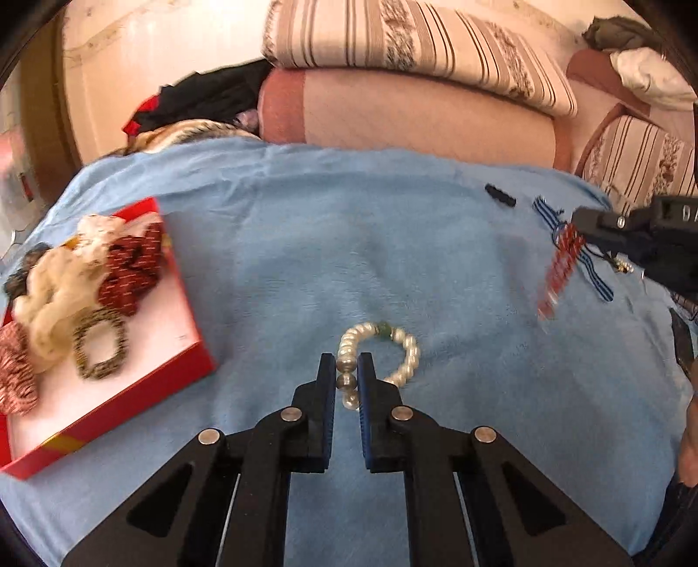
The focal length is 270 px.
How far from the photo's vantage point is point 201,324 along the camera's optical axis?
0.577 ft

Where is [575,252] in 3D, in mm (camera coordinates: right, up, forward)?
(147, 25, 125)

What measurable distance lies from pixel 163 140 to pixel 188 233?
41.8cm

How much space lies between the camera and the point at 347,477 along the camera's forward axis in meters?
0.116

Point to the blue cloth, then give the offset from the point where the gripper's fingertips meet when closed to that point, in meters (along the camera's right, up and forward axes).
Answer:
[305,244], offset (-0.038, 0.079, 0.110)

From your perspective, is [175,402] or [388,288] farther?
[388,288]

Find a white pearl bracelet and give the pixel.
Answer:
[409, 346]

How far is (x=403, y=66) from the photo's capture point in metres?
0.372

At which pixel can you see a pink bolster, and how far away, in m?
[415, 117], 0.451 m

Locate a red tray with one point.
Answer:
[183,340]

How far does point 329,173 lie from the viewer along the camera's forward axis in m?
0.335

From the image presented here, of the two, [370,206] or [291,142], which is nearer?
[370,206]

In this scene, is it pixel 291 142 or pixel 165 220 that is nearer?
pixel 165 220

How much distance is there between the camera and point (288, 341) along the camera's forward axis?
174 mm

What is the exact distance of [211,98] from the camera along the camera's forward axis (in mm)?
467

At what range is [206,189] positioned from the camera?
302mm

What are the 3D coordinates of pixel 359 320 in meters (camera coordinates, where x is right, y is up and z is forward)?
(0.009, -0.021, 0.190)

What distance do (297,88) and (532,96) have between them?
1.686 feet

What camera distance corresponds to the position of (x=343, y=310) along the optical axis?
0.195m

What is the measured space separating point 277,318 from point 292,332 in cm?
1.7

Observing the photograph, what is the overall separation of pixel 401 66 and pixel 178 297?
21.08 inches
